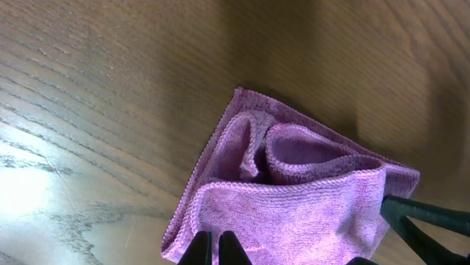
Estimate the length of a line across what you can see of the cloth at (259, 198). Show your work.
Real size ≈ 13.8 cm
Edges: (196, 166), (371, 255)
Apparent size = √((371 − 196)² + (255 − 166)²) = 196 px
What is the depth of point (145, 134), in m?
0.17
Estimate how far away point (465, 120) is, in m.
0.25
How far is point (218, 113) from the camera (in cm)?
18.3
